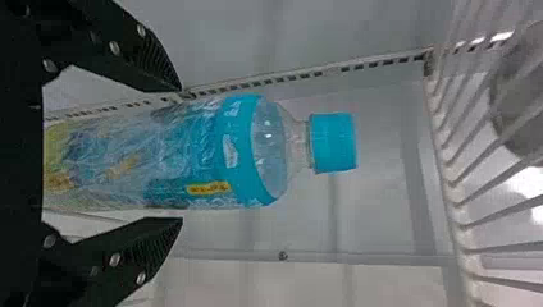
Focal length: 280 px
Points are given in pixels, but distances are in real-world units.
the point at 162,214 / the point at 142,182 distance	18.2 centimeters
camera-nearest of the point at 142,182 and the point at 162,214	the point at 142,182
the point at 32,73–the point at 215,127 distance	6.8 centimeters
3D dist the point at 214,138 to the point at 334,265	18.1 centimeters
